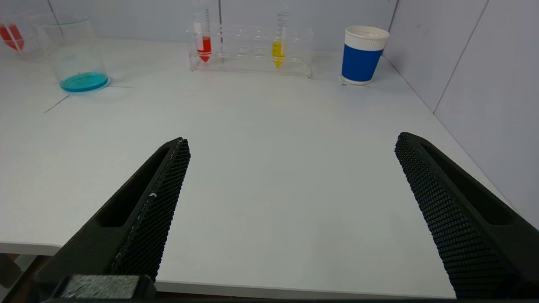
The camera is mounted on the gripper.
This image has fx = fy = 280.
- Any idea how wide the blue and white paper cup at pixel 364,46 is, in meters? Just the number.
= 0.062
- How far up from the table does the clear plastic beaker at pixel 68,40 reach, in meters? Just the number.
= 0.102
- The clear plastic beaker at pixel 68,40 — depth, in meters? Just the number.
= 0.392
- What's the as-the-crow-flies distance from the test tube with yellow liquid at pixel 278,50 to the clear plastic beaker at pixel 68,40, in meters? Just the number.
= 0.333
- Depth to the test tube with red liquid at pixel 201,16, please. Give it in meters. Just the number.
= 0.497
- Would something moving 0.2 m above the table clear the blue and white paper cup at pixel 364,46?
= yes
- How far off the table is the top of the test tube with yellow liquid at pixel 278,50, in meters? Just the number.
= 0.077
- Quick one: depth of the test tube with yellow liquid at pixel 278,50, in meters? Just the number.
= 0.517
